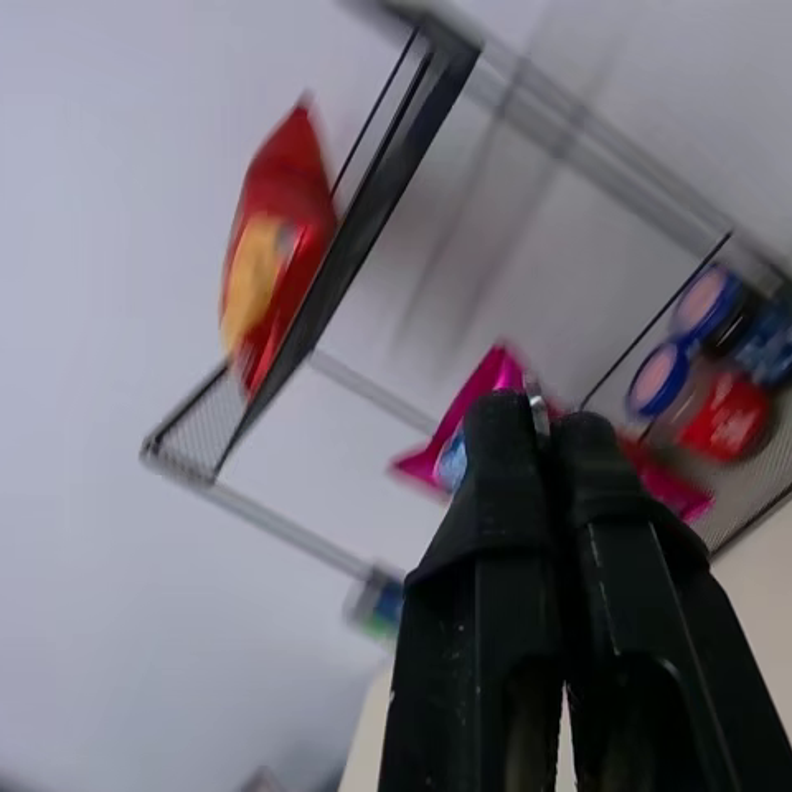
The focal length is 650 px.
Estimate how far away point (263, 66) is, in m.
0.506
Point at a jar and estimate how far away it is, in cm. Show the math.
Location: (707, 408)
Edges: (638, 374), (762, 434)
Span in the image = √((762 − 638)² + (434 − 374)²) = 138 px
True span ≈ 8.9 cm
Depth = focal length × true span / span in the image = 650 × 8.9 / 138 = 41.9 cm
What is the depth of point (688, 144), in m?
0.512
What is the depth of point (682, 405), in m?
0.420
